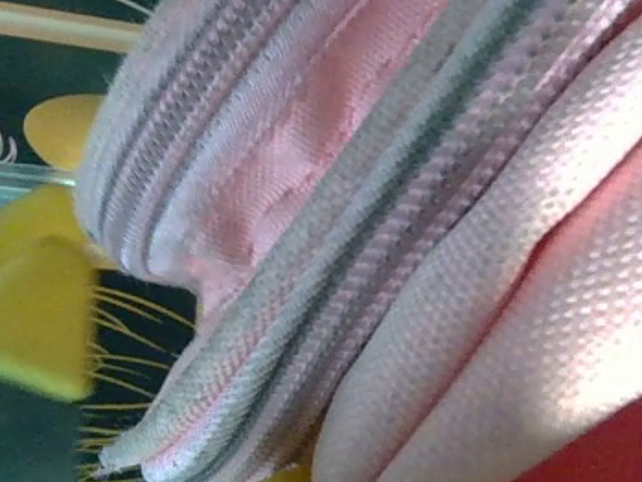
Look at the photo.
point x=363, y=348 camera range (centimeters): 7.5
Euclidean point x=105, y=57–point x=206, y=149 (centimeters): 66.7
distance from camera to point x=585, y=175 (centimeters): 6.2
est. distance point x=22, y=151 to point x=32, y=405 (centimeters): 72.7
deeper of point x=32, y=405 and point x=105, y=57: point x=105, y=57
